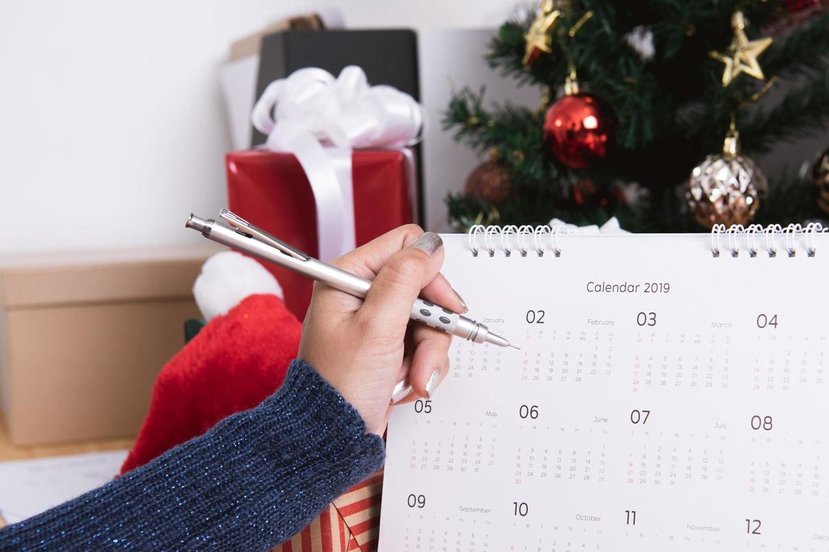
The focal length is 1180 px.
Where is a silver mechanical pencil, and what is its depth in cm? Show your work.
Location: (330, 275)
Endpoints: (188, 218), (517, 348)
Size in the image = √((517 − 188)² + (348 − 218)²) = 354 px
Physical size ≈ 14.0 cm
Depth = focal length × physical size / size in the image = 1180 × 14.0 / 354 = 46.7 cm
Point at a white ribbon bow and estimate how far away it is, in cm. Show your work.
Location: (332, 138)
Endpoints: (330, 73), (336, 256)
Size in the image = √((336 − 330)² + (256 − 73)²) = 183 px
Physical size ≈ 11.1 cm
Depth = focal length × physical size / size in the image = 1180 × 11.1 / 183 = 71.6 cm
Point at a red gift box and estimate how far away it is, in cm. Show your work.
Location: (294, 203)
Endpoints: (230, 209), (410, 195)
Size in the image = √((410 − 230)² + (209 − 195)²) = 181 px
Physical size ≈ 10.8 cm
Depth = focal length × physical size / size in the image = 1180 × 10.8 / 181 = 70.4 cm
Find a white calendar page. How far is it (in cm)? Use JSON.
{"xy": [663, 431], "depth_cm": 47.2}
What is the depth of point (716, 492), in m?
0.462
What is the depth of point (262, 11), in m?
0.993
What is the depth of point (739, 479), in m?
0.460
